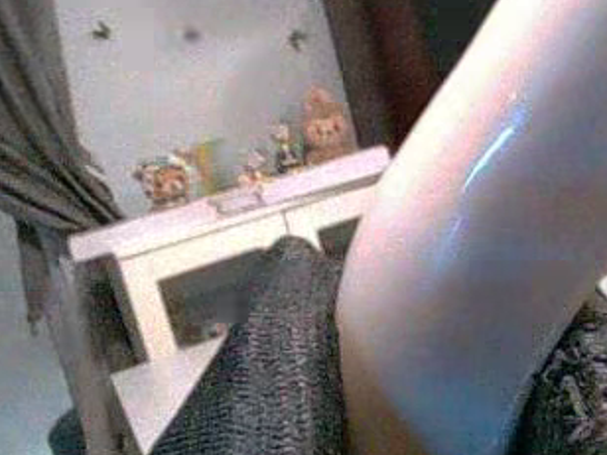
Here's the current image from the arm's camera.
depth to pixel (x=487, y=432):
72 millimetres
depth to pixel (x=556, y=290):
69 millimetres
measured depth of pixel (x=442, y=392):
72 millimetres
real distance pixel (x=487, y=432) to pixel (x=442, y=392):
5 millimetres
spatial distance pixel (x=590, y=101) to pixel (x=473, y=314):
21 millimetres
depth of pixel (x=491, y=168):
69 millimetres
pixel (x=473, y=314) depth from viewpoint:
70 millimetres
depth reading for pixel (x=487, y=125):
69 millimetres
